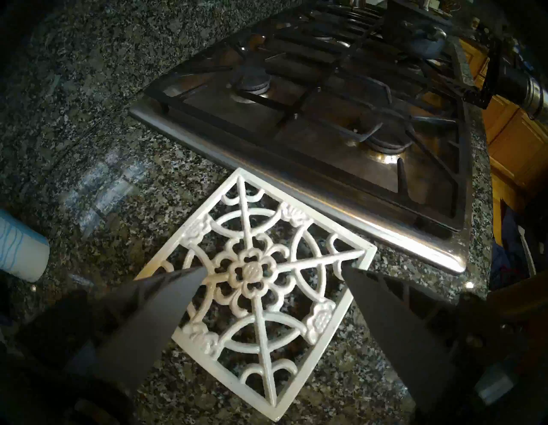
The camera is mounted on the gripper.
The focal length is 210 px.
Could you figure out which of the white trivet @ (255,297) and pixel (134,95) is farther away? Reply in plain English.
Of the white trivet @ (255,297) and pixel (134,95), the more distant from the viewpoint is pixel (134,95).

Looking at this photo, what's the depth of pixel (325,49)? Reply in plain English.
Looking through the camera, pixel (325,49) is about 14.2 inches away.

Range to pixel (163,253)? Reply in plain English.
The z-distance from the camera to pixel (163,253) is 7.6 inches.

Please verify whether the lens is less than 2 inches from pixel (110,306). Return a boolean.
false

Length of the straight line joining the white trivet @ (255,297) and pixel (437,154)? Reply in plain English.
The estimated distance from pixel (437,154) to the white trivet @ (255,297) is 11.9 inches.

